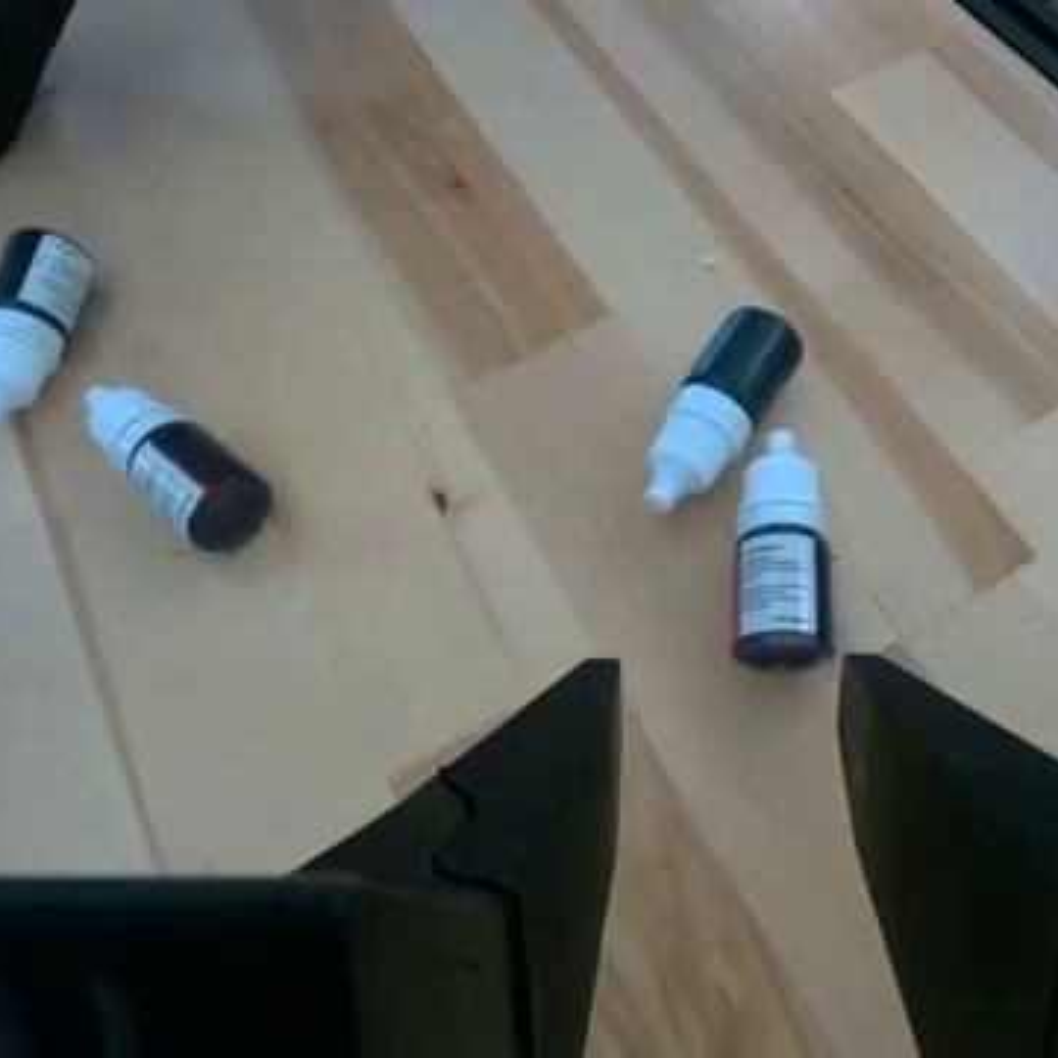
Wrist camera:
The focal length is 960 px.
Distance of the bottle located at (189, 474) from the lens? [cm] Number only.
18.8

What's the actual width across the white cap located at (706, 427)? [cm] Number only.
1.5

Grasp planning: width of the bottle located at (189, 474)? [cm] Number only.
1.7

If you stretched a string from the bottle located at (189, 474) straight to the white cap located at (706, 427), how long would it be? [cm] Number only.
10.3

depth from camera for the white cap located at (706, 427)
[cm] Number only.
19.2

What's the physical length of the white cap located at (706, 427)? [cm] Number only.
2.6

